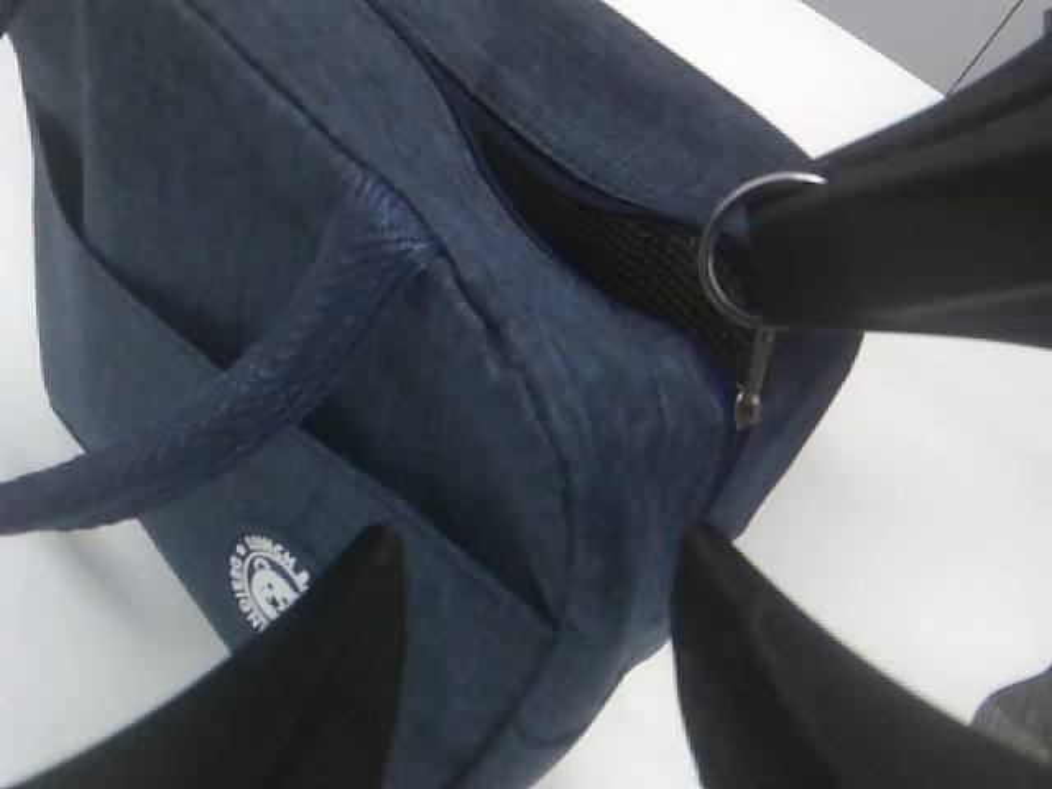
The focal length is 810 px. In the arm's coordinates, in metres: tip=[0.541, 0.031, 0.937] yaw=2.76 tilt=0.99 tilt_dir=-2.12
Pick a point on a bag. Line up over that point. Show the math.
Bag: at (385, 237)
Where the gripper would land: (397, 778)
Error right in the picture ≈ -0.031 m
Error up in the picture ≈ 0.053 m
Picture right, in the arm's axes = (cos(yaw), sin(yaw)) = (cos(2.76), sin(2.76)) = (-0.928, 0.372)
Picture up, in the arm's axes = (-sin(yaw), cos(yaw)) = (-0.372, -0.928)
Move = error right × picture right + error up × picture up = -0.031 × (-0.928, 0.372) + 0.053 × (-0.372, -0.928) = (0.009, -0.061) m
Target = tip + move = (0.541, 0.031) + (0.009, -0.061) = (0.550, -0.030) m
Distance to move = √(0.009² + (-0.061)²) = 0.062 m
Lined up before the move (within 0.02 m)? 0.062 ≥ 0.02, so no
